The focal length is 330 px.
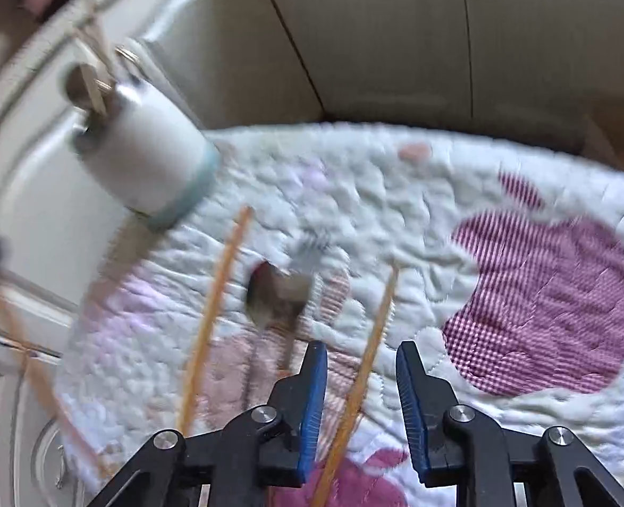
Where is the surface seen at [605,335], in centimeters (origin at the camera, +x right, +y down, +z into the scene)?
(16.0, 4.4, 12.3)

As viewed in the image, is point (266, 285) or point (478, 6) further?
point (478, 6)

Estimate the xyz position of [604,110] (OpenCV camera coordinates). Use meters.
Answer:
(0.609, -0.327, 0.444)

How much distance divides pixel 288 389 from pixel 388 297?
10.8 centimetres

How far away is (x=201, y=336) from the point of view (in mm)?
222

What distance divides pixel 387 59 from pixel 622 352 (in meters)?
0.81

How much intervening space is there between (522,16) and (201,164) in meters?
0.66

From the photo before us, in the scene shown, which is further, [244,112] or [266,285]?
[244,112]

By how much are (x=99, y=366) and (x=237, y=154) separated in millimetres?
246

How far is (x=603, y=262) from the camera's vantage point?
13.8 cm

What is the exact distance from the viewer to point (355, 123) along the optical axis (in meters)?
1.00

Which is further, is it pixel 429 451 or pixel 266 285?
pixel 266 285

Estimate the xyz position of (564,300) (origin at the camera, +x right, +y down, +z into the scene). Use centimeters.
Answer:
(13.9, 2.5, 14.2)

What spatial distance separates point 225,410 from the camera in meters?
0.19

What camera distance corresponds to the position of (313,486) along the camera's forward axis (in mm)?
152

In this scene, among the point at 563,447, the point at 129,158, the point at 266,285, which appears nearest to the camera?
the point at 563,447

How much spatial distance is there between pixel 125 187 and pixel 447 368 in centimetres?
27.5

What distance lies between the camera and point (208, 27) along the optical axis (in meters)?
0.54

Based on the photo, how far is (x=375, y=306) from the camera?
0.19m

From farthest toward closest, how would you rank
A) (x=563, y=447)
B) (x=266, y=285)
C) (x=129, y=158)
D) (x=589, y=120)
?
(x=589, y=120) > (x=129, y=158) > (x=266, y=285) > (x=563, y=447)

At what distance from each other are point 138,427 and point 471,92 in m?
0.90

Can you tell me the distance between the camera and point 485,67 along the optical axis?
1.957 ft

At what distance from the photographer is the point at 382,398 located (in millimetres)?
162
